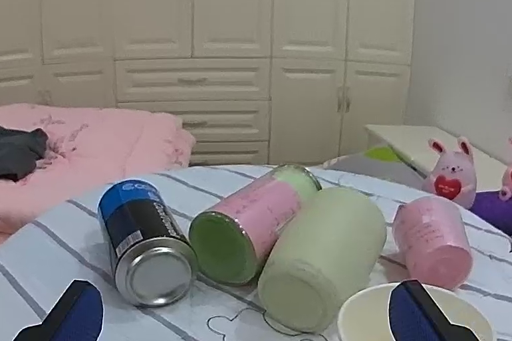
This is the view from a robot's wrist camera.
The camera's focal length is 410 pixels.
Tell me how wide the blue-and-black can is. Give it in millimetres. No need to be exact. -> 56 millimeters
